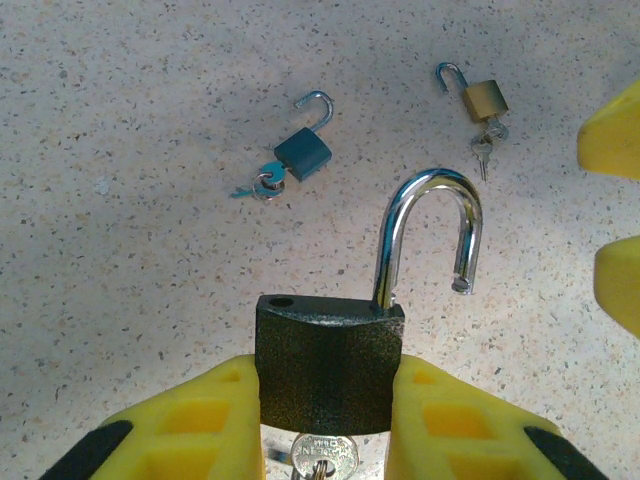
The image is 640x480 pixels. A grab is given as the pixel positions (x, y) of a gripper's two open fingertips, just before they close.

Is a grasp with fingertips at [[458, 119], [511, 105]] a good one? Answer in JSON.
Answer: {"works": true}

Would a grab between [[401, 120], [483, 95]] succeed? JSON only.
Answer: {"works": false, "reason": "finger_hits_object"}

